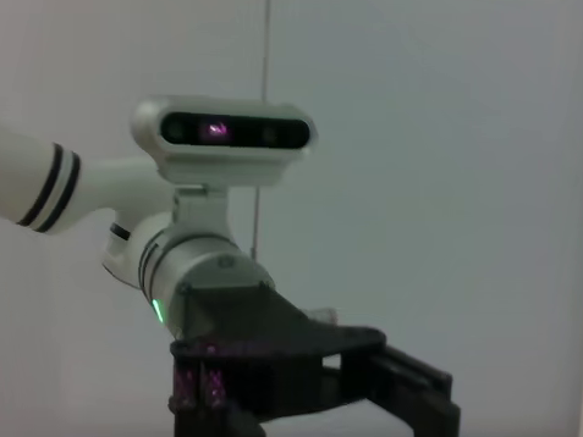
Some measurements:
So how far away from us is the point at (x=390, y=231) in this picture?
74.5 cm
So how far away from us is the point at (x=474, y=296) in this picture?
76.3 cm
So how far away from us is the point at (x=84, y=319) in this picture?
71.4 cm
So how far away from us is the point at (x=531, y=289) in this picture?
77.0 cm
